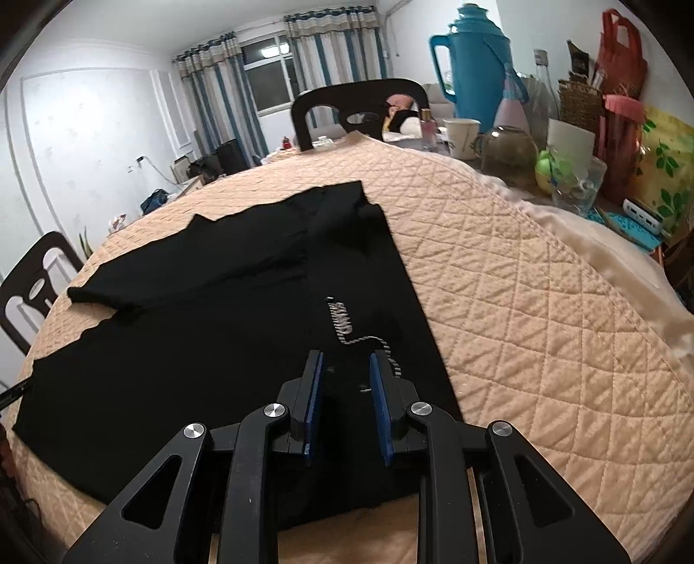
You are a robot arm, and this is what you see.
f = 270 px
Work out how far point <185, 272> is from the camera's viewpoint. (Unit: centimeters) 26.3 centimeters.
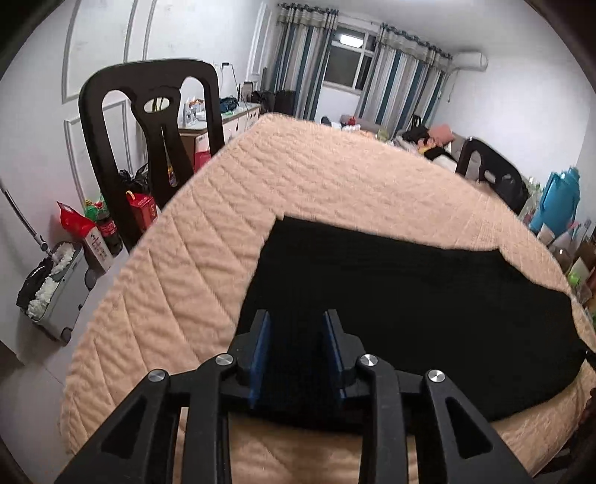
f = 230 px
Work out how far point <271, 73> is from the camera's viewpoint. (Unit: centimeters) 316.9 centimeters.
